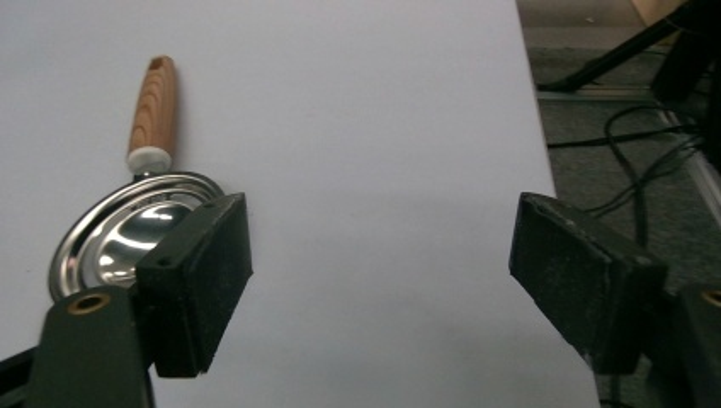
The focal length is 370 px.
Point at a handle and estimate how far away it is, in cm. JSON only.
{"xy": [152, 148], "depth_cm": 17.7}
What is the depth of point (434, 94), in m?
0.21
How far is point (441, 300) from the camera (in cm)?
13.4
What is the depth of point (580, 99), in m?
1.27
